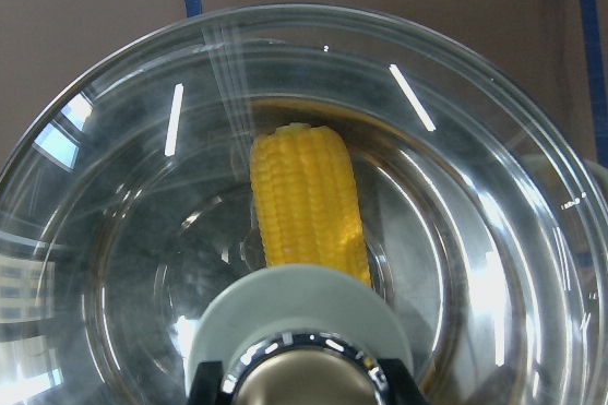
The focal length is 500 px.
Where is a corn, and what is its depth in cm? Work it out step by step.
Location: (304, 183)
Opposite edges: (257, 216), (358, 200)
Size in the image = sqrt((358 - 257)^2 + (216 - 200)^2) = 102 px
Real size ≈ 4.8 cm
Distance from the camera = focal length * real size / size in the image = 500 * 4.8 / 102 = 23.5 cm
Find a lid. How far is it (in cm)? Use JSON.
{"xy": [119, 223], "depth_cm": 26.0}
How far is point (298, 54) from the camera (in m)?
0.217
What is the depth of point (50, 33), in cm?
31.9
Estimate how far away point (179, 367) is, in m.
0.283
